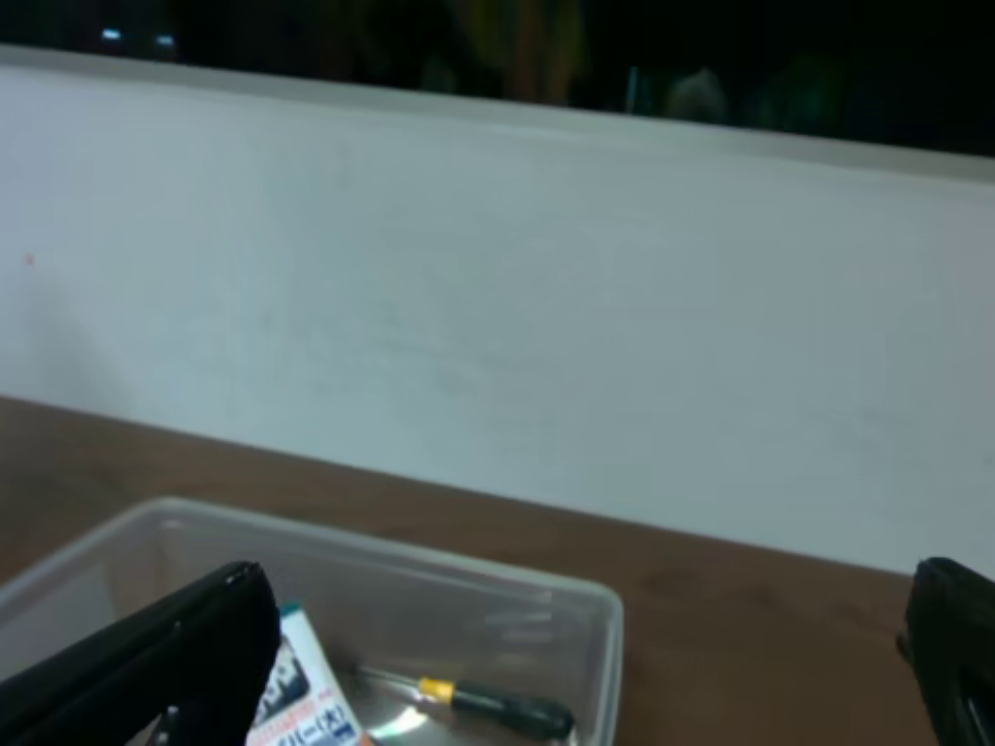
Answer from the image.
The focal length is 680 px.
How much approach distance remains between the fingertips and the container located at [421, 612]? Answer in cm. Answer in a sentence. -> The along-axis distance from the fingertips to the container located at [421, 612] works out to 25 centimetres.
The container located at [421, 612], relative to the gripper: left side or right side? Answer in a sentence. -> Aligning the TCP with the container located at [421, 612] requires a shift to the left.
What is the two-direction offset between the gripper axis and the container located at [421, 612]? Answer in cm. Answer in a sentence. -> To center the container located at [421, 612] on the tool axis, the gripper moves 10 centimetres left and 25 centimetres down.
